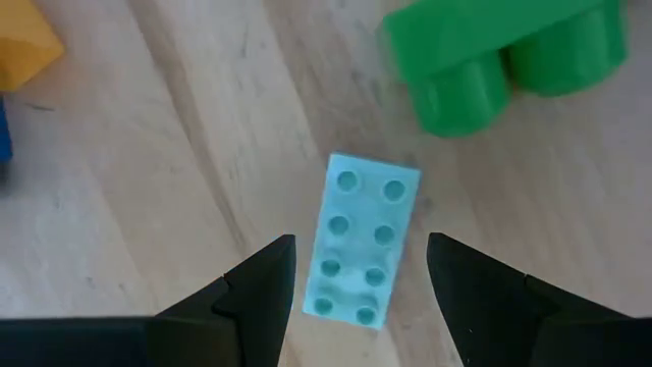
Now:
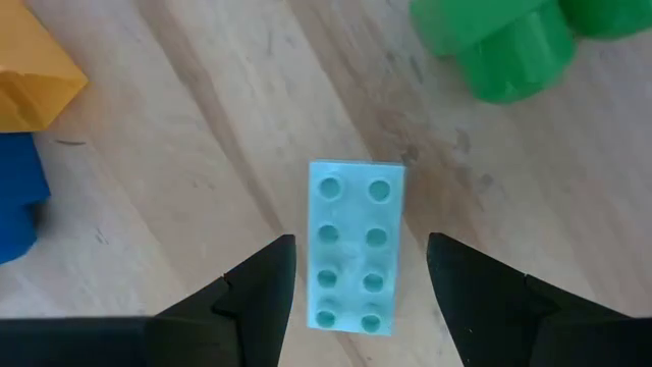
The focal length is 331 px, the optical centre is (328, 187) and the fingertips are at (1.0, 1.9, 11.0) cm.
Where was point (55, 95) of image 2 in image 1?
[26, 60]
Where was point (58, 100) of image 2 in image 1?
[30, 65]
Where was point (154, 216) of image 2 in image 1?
[113, 191]
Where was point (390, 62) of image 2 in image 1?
[353, 81]
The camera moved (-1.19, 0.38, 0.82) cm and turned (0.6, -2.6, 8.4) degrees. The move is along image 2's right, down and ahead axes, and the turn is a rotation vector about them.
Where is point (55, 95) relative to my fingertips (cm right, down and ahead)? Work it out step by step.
Match in image 1: (26, 60)
Lens distortion: small, but the shift is too small to rely on once the turn is undone
Depth ≈ 11.6 cm
Right of the camera ≈ -9.7 cm
Down from the camera ≈ -3.3 cm
From the fingertips = (right, down, depth) - fingertips = (-9.7, -3.3, 11.6) - (1.0, 1.9, 11.0) = (-10.7, -5.2, 0.6) cm
Would the fingertips close on that exact spot? no
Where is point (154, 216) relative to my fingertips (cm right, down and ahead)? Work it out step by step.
Match in image 1: (113, 191)
Lens distortion: small
With the camera's turn undone = (113, 191) rotated by (-0.6, 2.6, -8.4) degrees = (137, 224)
Parallax in x = 137 - 154 = -17 px
Pixels from centre = 137 - 328 = -191 px
Depth = (focal length × move right - pixels from centre × move ahead) / parallax = (331 × (-1.19) - (-191) × 0.82) / (-17) = (-393.89 - (-156.62)) / (-17) = -237.27 / (-17) = 14.0 cm
Right of the camera = (x - centre x) × depth / focal length = (154 - 328) × 14.0 / 331 = -7.4 cm
Down from the camera = (y - centre y) × depth / focal length = (216 - 187) × 14.0 / 331 = 1.2 cm
From the fingertips = (right, down, depth) - fingertips = (-7.4, 1.2, 14.0) - (1.0, 1.9, 11.0) = (-8.4, -0.7, 3.0) cm
Would the fingertips close on that exact spot? no
